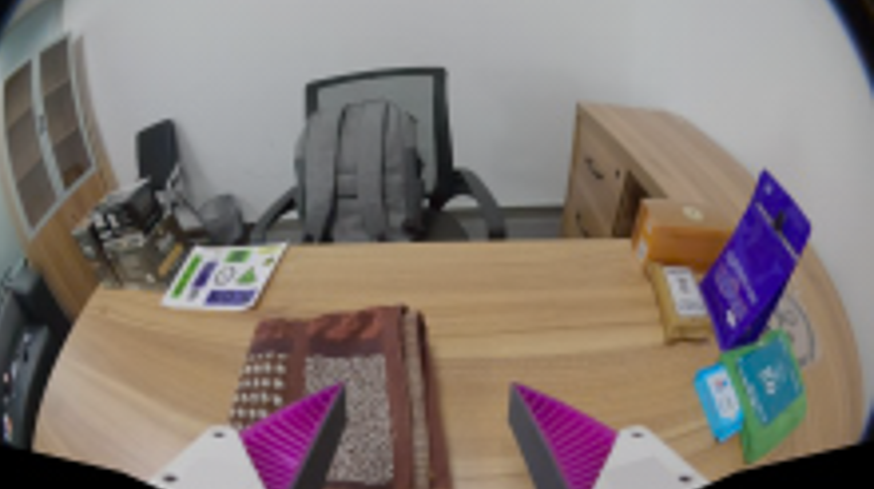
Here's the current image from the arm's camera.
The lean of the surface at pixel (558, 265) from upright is 90°.
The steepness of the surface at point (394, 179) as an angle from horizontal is 65°.
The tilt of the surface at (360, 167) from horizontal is 54°.
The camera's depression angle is 39°.
